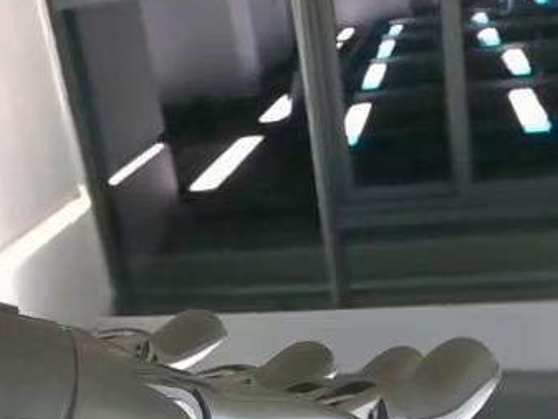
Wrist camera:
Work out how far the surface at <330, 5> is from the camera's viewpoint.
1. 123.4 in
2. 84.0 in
1.
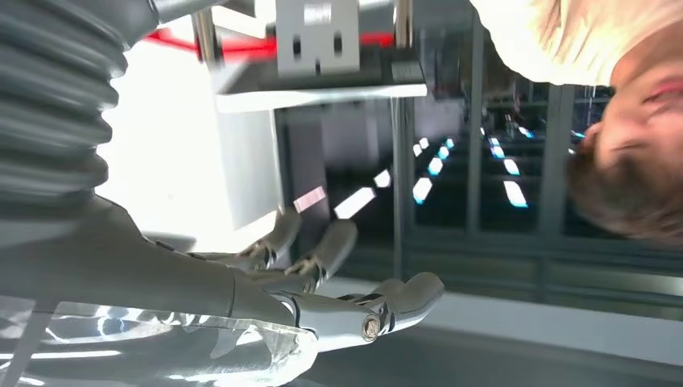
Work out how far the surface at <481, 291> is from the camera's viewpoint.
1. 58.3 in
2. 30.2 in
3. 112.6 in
3.
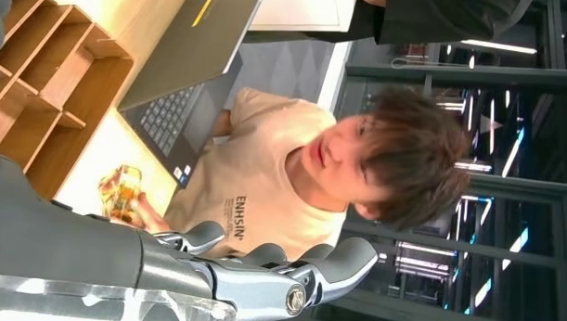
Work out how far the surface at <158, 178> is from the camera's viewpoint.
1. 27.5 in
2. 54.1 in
1.
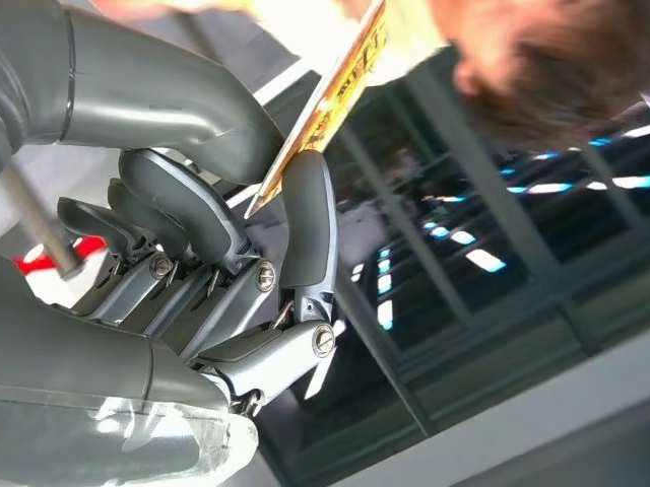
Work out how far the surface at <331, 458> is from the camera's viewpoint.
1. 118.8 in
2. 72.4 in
1.
